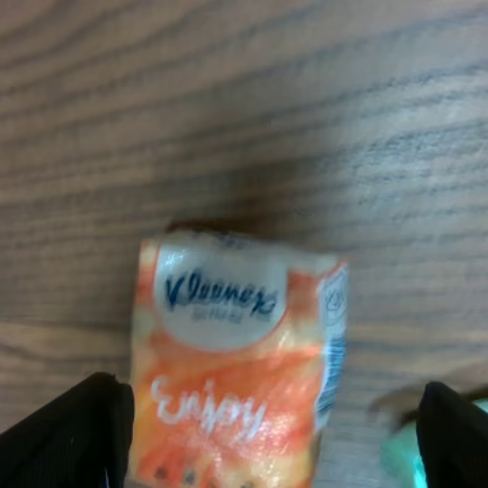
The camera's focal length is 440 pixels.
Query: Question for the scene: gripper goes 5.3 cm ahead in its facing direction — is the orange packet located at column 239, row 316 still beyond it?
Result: no
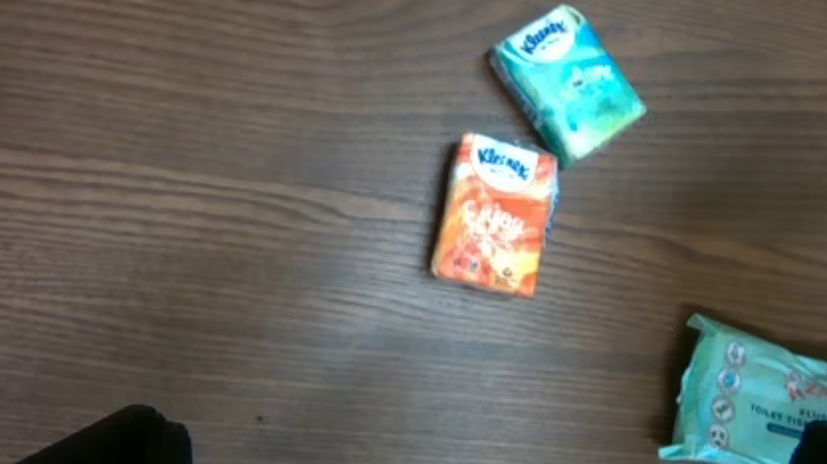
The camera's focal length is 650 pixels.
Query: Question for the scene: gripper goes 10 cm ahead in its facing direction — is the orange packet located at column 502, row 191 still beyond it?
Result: yes
